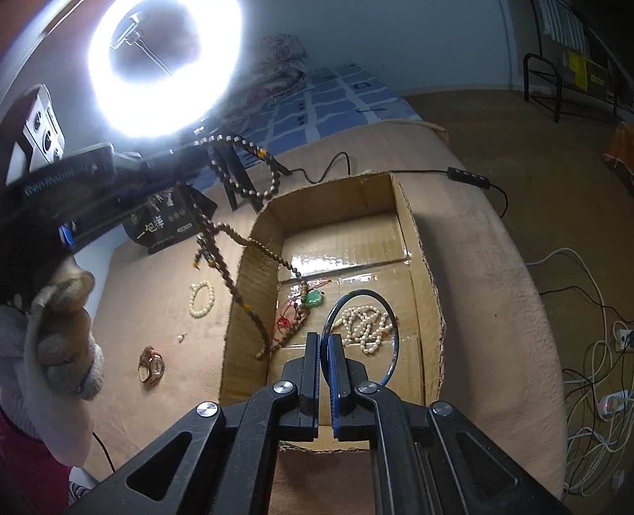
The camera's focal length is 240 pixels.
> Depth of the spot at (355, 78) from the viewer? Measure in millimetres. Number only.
773
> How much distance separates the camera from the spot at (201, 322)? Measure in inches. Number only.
12.8
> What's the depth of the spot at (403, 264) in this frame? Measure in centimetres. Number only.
24.9
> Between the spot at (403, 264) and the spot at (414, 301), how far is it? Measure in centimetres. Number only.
4.4
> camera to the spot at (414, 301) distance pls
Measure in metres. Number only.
0.225
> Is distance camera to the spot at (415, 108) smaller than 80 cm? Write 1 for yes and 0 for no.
0
